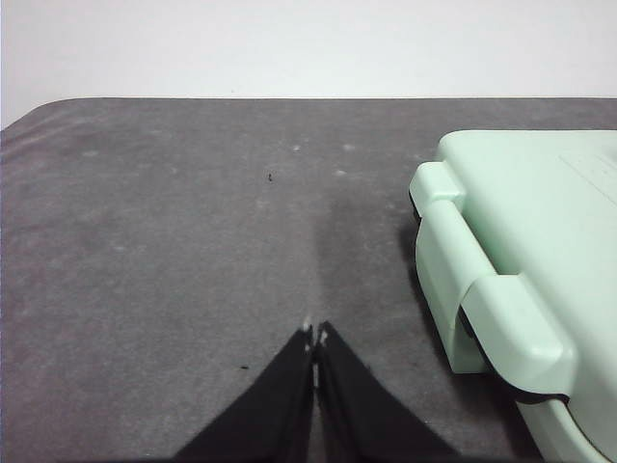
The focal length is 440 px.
nearest pick (point (210, 373), the bare table at (174, 242)): point (210, 373)
point (177, 222) vs point (484, 313) depth delta (cm): 18.8
point (114, 187) distance from lens (cm): 43.6
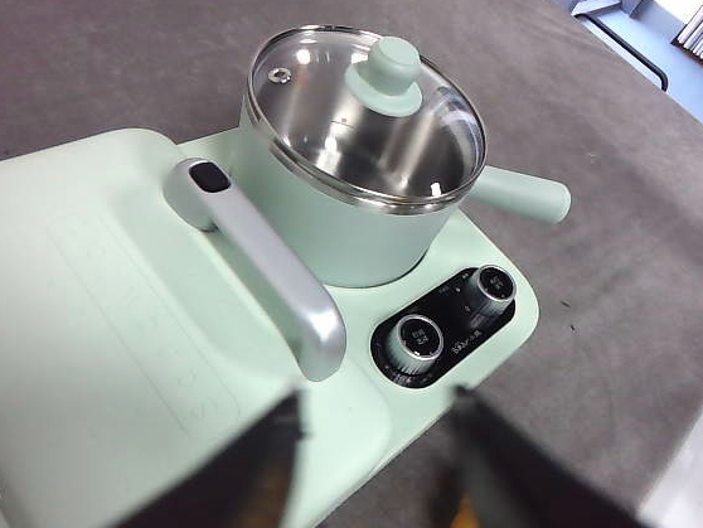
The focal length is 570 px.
nearest pick (the griddle cover at (80, 343), point (413, 197)): griddle cover at (80, 343)
the knob at (393, 67) distance from lens (cm): 32.5
